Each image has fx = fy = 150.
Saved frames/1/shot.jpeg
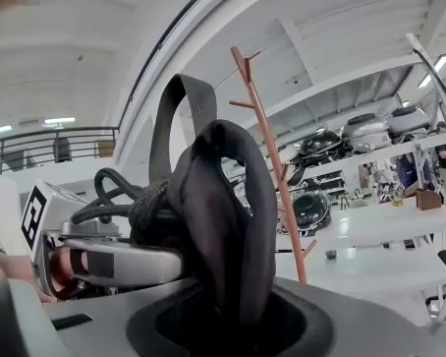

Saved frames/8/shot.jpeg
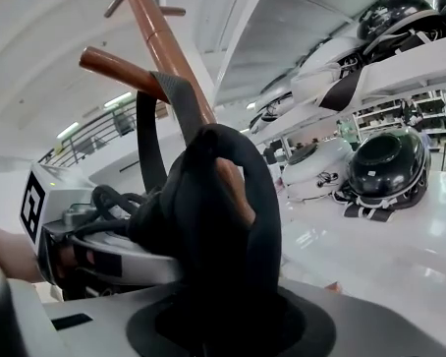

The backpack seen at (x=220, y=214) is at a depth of 9 cm.
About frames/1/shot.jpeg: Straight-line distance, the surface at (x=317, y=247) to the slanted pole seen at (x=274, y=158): 66 cm.
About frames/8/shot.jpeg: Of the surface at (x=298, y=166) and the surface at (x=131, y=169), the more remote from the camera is the surface at (x=131, y=169).
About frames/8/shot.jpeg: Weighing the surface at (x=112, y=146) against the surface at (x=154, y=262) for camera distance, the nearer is the surface at (x=154, y=262).
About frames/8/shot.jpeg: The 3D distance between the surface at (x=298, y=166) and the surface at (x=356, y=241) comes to 47 cm.
